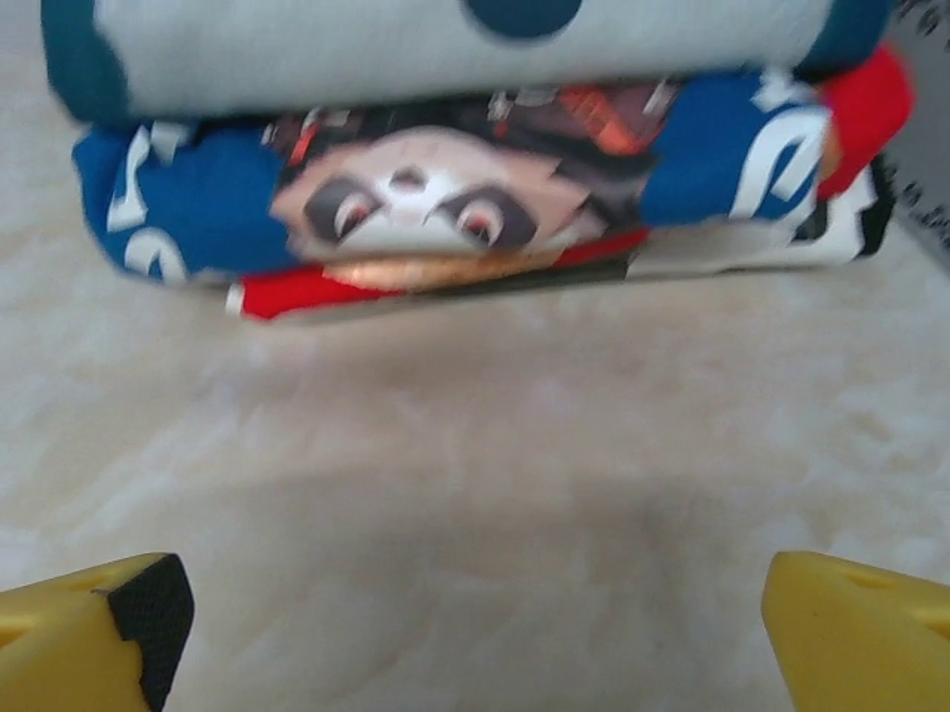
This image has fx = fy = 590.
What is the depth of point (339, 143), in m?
0.149
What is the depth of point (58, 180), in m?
0.288
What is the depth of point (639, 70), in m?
0.147
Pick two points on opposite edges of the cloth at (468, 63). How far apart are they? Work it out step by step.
Actual span ≈ 21.6 cm
Edge pixels: (46, 63), (860, 63)
Span in pixels = 860 - 46 = 814 px
